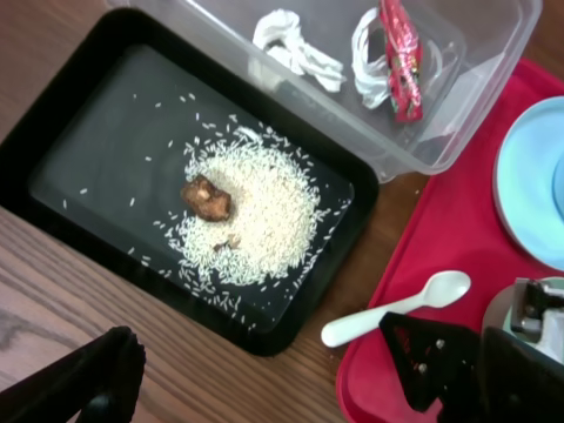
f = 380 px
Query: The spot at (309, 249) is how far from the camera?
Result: 35.5 centimetres
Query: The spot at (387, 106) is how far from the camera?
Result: 36.7 centimetres
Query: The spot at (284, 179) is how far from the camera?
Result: 35.6 centimetres
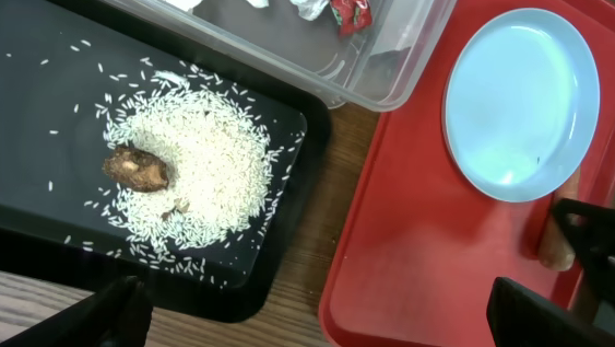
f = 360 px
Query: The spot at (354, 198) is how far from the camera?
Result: 32.0 centimetres
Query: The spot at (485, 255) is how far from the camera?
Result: 37.1 centimetres
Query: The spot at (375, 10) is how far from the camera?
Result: 29.2 centimetres
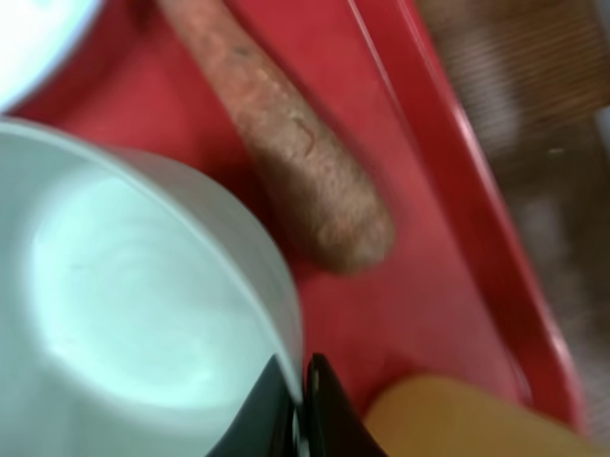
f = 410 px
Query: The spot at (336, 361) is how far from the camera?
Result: 16.4 centimetres
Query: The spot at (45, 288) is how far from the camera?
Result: 13.0 centimetres
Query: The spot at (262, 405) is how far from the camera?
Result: 6.8 centimetres
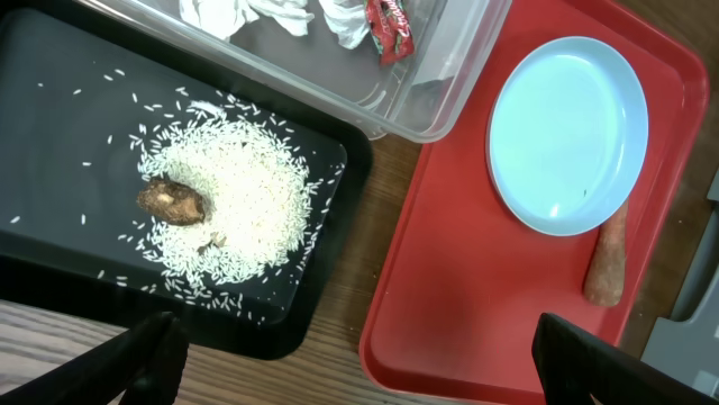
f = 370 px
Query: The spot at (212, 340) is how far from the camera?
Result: 27.4 centimetres
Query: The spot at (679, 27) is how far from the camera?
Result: 38.2 centimetres
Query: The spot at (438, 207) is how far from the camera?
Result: 33.5 centimetres
